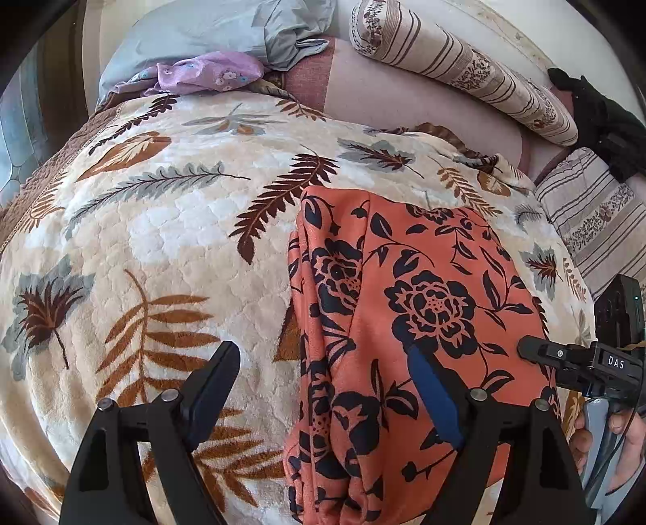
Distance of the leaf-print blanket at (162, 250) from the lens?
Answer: 18.7 cm
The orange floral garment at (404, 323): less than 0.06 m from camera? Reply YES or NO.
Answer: NO
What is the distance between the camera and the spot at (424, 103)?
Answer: 45.0 cm
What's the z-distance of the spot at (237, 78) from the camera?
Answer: 35.3 cm
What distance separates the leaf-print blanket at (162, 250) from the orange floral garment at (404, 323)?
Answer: 20.4 cm
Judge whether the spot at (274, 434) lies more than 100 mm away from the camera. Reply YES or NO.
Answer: YES
